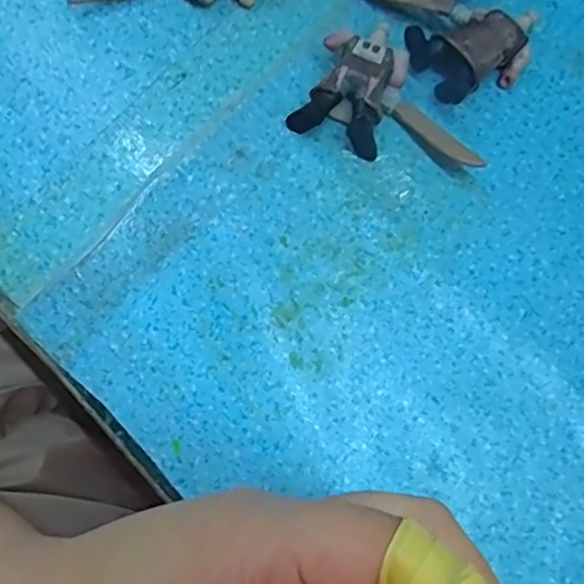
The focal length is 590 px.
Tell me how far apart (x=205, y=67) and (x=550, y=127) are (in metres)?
0.154

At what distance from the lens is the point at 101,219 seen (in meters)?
0.243

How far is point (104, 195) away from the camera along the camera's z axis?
0.245 metres

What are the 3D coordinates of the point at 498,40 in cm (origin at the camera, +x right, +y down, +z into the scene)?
(8.6, -10.6, 24.6)

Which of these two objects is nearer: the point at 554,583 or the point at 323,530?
the point at 323,530

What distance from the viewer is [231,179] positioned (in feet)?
0.810

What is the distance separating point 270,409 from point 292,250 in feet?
0.212

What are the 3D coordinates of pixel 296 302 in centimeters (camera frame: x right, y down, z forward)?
(0.2, 0.4, 23.5)

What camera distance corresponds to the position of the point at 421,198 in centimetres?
24.7

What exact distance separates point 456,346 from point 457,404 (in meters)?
0.023

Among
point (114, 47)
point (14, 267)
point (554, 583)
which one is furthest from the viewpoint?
point (114, 47)

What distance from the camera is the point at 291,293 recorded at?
23.6cm

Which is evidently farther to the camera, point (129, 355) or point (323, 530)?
point (129, 355)

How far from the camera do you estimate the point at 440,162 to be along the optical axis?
251mm

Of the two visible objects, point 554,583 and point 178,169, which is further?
point 178,169

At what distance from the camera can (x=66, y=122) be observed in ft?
0.828

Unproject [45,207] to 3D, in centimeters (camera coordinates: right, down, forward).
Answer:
(-10.2, -3.5, 24.4)

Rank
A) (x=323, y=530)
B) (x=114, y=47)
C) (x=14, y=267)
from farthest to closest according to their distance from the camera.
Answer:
1. (x=114, y=47)
2. (x=14, y=267)
3. (x=323, y=530)

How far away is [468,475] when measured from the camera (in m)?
0.220

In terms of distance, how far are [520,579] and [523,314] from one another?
0.322ft

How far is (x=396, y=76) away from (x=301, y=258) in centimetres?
8.8

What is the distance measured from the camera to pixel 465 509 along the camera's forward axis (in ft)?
0.712

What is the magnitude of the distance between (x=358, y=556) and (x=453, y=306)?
13.5 centimetres
